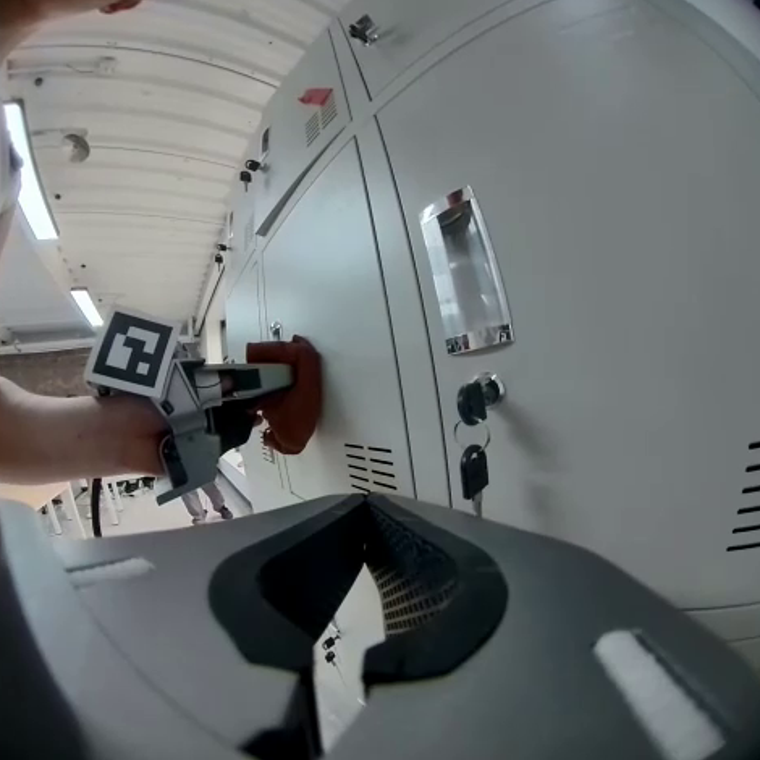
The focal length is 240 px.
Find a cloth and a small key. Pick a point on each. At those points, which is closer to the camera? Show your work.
Cloth: pixel (290, 411), depth ≈ 24.8 cm
Small key: pixel (472, 463), depth ≈ 11.1 cm
Compare the depths: 11.1 < 24.8
Answer: small key
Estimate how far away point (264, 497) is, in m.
0.492
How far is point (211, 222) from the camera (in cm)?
197.2
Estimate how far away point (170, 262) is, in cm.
233.8
